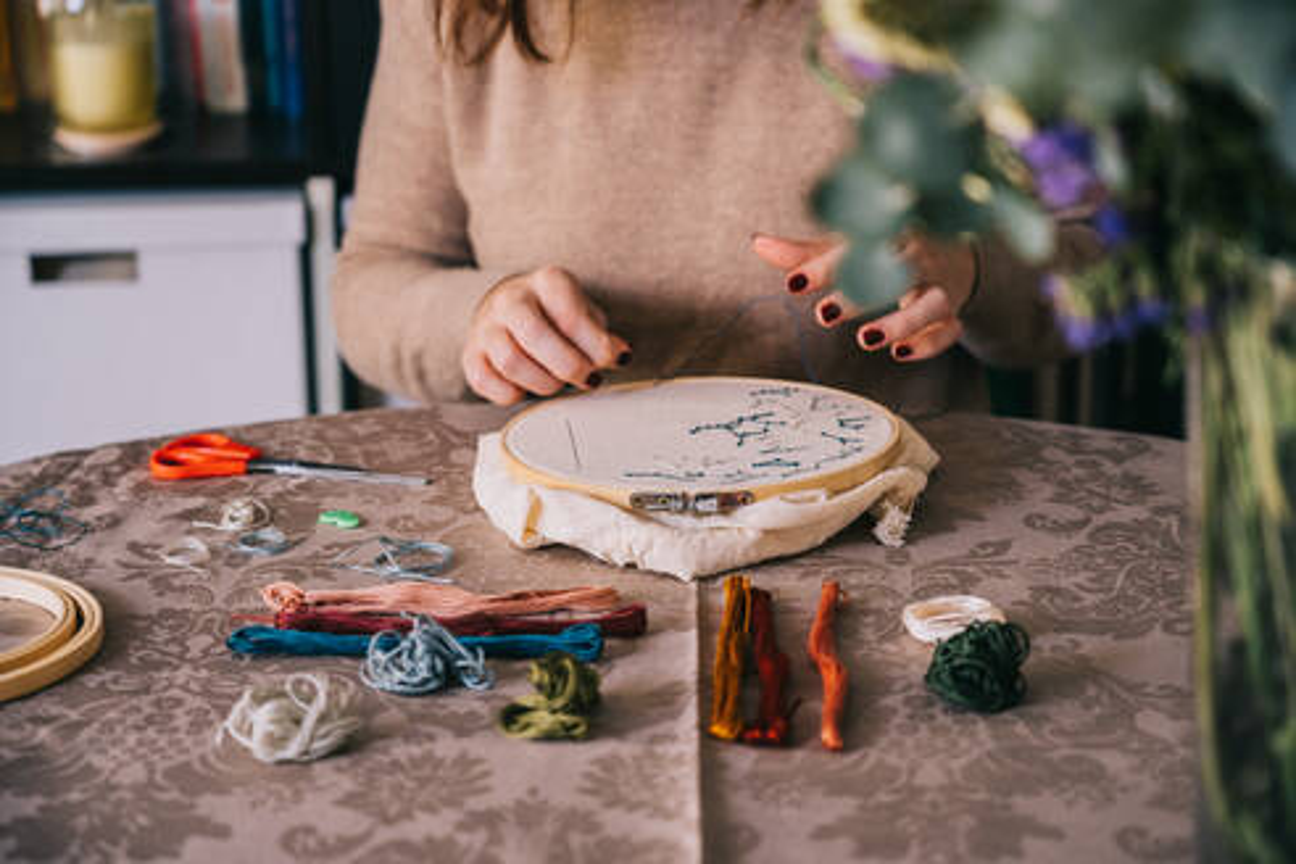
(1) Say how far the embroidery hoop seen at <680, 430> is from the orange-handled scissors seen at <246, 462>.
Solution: In the real scene, the embroidery hoop seen at <680, 430> and the orange-handled scissors seen at <246, 462> are separated by 21.4cm, point to point.
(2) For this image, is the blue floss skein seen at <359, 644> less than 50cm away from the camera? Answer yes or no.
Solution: No
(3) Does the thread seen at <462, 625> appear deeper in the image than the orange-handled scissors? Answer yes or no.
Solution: No
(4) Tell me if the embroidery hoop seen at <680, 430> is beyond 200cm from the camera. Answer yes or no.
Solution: No
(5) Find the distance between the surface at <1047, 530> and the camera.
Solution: From where the picture was taken, the surface at <1047, 530> is about 96.8cm away.
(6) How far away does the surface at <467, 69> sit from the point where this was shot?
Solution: Seen from the camera, the surface at <467, 69> lies at a depth of 124.8cm.
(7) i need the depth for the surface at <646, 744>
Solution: From where the picture was taken, the surface at <646, 744> is about 79.7cm away.
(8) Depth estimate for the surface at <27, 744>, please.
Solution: Along the camera's viewing axis, the surface at <27, 744> is 79.7cm out.
